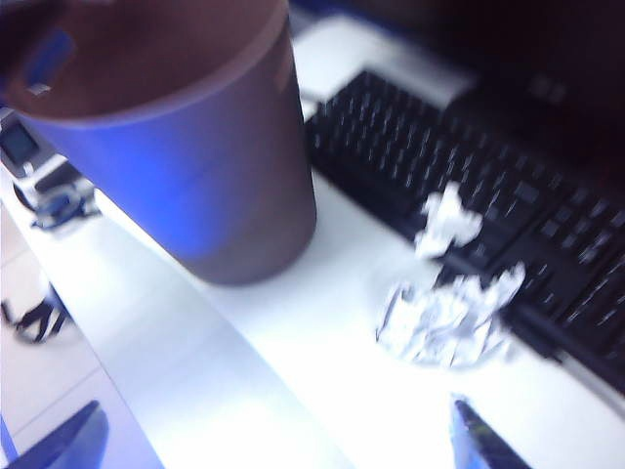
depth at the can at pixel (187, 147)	11.1 inches.
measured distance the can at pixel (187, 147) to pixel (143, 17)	7.0 inches.
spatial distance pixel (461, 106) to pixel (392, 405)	14.0 inches.
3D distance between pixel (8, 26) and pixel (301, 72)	17.8 inches.
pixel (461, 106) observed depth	21.1 inches.
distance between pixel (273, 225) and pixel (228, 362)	6.7 inches.
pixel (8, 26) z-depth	9.7 inches.
